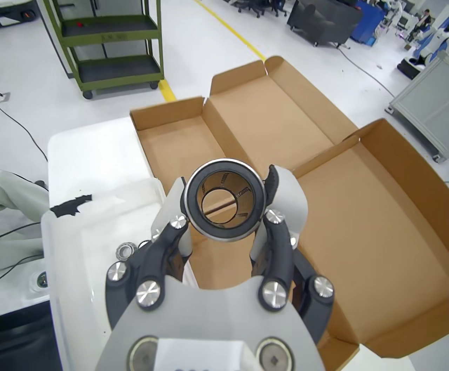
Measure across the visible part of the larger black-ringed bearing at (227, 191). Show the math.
Physical span ≈ 4.9 cm
Edges: (208, 237), (240, 161)
Span in pixels = √((240 − 208)² + (237 − 161)²) = 82 px
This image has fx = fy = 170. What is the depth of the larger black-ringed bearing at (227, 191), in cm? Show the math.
Depth = focal length × physical span ÷ span in pixels = 170 × 4.9 ÷ 82 = 10.2 cm
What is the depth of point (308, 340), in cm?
4.6
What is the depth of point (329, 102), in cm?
39.9
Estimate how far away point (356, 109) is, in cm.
189.5
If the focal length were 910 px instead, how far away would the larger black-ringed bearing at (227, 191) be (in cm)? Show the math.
Depth = focal length × physical span ÷ span in pixels = 910 × 4.9 ÷ 82 = 54.4 cm
